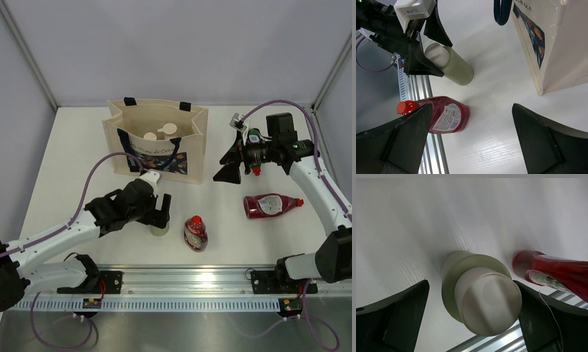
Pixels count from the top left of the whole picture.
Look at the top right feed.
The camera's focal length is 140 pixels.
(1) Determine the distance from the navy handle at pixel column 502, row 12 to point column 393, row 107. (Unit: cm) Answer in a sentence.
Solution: I get 51.5 cm.
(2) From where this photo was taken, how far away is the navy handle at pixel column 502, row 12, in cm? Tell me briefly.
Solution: About 21.2 cm from the camera.
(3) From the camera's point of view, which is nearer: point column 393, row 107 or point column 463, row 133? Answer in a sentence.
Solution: Point column 463, row 133 is closer to the camera.
